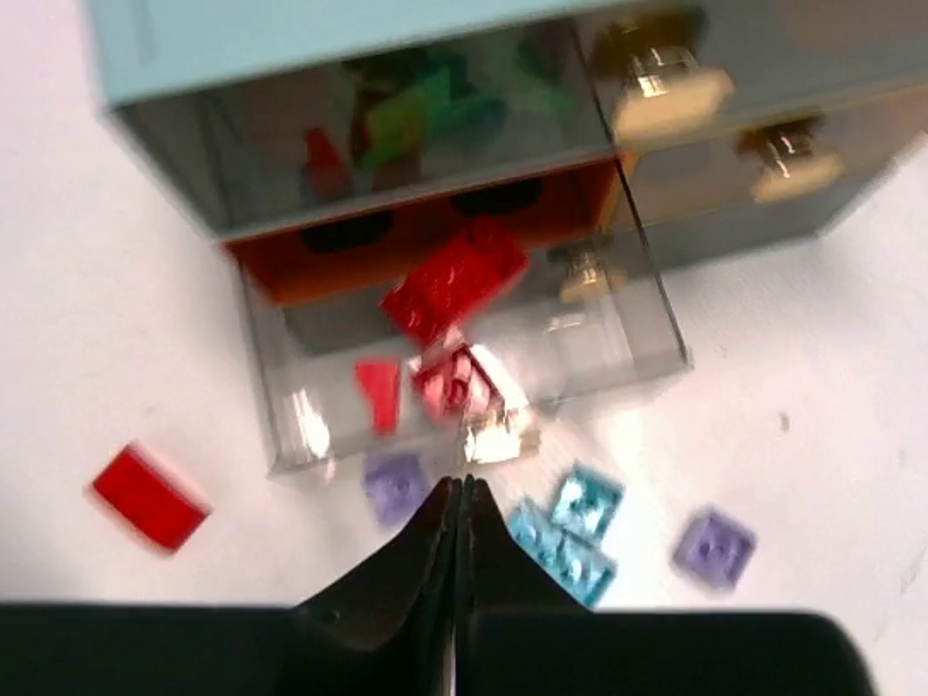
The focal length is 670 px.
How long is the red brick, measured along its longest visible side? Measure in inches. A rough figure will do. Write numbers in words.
two inches
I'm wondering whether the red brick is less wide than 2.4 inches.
yes
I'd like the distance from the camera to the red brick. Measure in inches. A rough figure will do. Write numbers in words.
fourteen inches
